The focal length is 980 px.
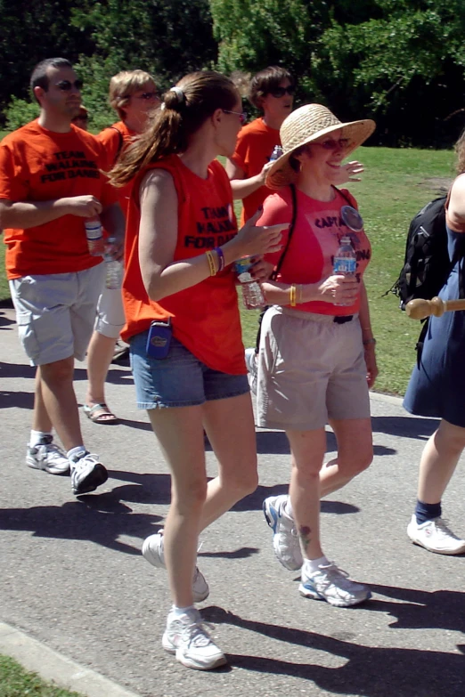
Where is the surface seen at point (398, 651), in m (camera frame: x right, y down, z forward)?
(0.57, 1.04, 3.37)

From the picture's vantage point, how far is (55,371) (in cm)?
496

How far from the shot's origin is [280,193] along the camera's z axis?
359 centimetres

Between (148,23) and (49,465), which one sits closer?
(49,465)

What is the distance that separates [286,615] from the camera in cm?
363

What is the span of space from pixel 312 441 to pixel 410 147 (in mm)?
21988

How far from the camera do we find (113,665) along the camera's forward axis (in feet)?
10.6

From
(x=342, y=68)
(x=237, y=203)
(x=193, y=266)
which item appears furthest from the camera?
(x=342, y=68)

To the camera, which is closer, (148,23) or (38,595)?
(38,595)

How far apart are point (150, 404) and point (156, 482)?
2.03 meters

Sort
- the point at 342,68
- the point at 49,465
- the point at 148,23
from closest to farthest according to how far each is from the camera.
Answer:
the point at 49,465 → the point at 342,68 → the point at 148,23

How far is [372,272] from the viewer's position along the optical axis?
10.9 metres

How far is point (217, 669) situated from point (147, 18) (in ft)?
102

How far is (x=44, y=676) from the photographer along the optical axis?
3059mm

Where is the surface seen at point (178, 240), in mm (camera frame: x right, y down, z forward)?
(-173, -346, 3145)

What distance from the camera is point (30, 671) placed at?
3.08 m

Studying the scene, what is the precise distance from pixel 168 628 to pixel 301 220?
1503 mm

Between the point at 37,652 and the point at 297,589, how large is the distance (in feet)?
3.61

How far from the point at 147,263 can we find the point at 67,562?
1.63 meters

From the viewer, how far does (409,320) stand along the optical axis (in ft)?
29.6

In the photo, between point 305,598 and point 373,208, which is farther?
point 373,208

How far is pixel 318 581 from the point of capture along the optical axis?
12.2 ft

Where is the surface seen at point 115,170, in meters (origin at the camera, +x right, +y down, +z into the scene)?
(-0.38, -0.58, 3.19)
